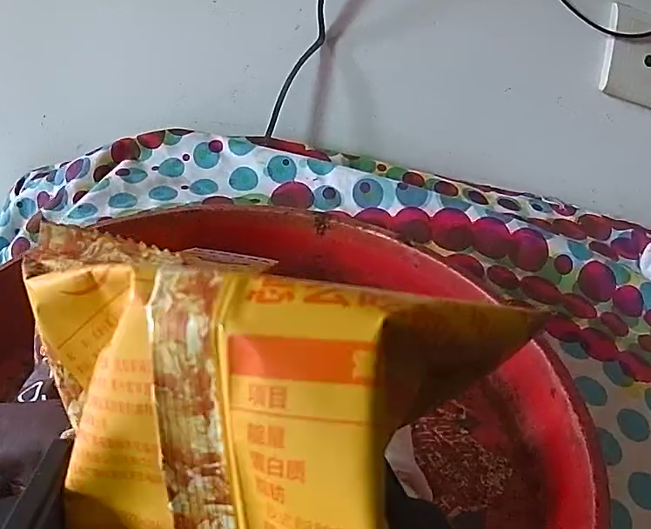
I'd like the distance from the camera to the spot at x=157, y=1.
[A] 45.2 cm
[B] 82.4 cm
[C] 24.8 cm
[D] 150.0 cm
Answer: A
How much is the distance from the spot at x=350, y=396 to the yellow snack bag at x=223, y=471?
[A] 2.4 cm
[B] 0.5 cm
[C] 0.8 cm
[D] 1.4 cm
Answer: A
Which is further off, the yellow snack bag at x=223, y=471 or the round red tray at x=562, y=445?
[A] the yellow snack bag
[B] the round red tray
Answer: B
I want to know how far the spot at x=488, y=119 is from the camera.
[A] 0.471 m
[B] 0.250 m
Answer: A
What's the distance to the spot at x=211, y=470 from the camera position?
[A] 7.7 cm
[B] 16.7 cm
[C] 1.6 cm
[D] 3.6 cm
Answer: A
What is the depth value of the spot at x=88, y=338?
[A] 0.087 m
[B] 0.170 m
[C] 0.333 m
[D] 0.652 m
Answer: A
